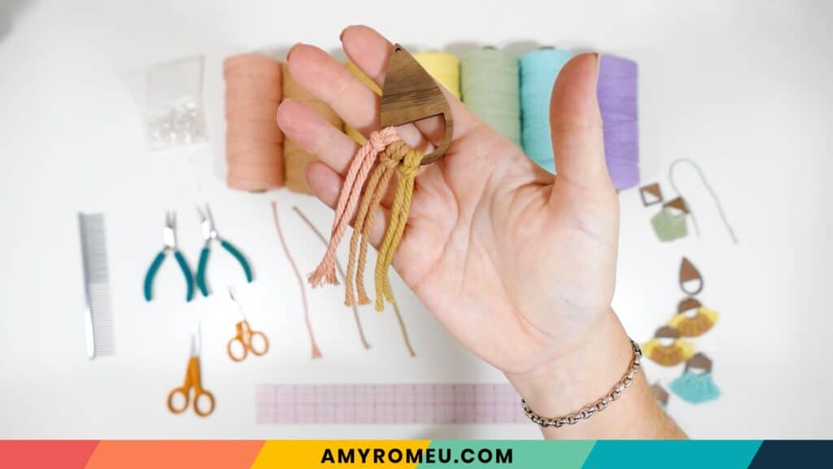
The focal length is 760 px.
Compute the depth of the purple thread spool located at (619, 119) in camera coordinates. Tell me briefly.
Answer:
Roughly 0.913 metres.
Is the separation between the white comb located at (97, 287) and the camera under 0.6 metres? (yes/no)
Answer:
No.
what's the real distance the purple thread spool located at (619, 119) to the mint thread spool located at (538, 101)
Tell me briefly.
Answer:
Looks like 0.100 metres.
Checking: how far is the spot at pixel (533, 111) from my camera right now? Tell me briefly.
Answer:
Maybe 0.919 metres.
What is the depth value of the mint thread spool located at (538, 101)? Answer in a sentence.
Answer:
It's 0.914 metres away.
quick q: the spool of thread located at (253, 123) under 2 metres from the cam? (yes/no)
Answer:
Yes.
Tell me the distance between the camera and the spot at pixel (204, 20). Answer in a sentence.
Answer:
The spot at pixel (204, 20) sits about 1.013 metres away.
